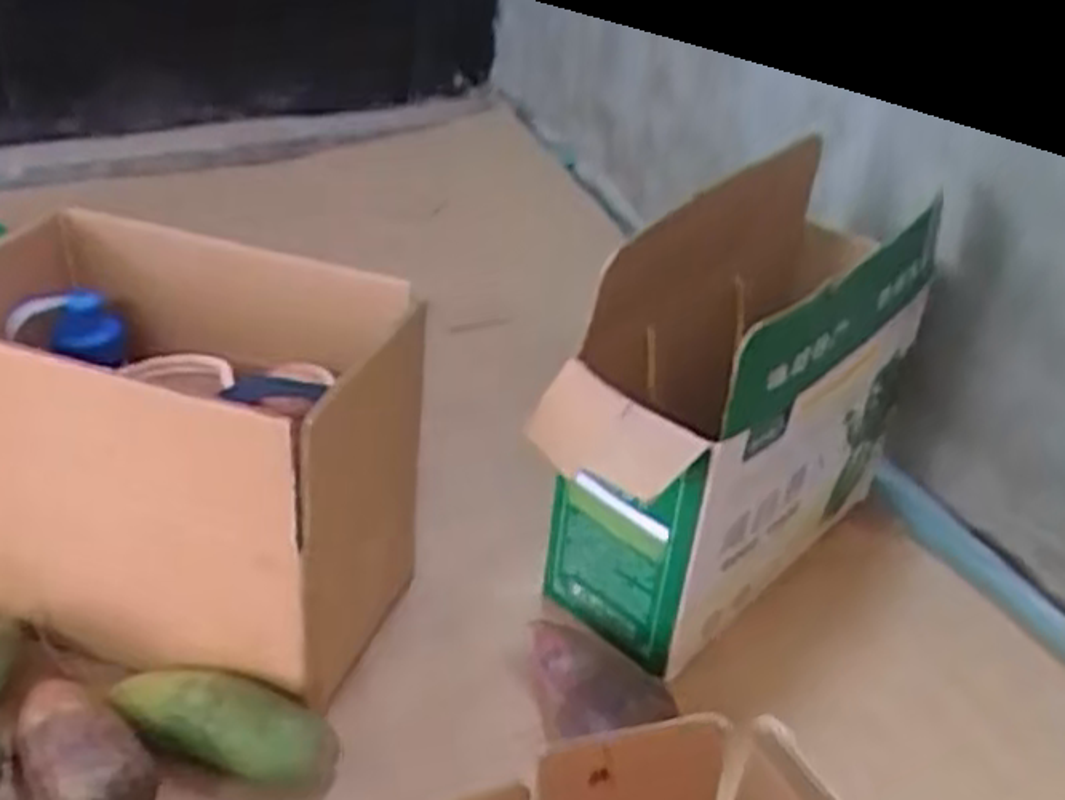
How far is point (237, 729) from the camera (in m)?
0.799
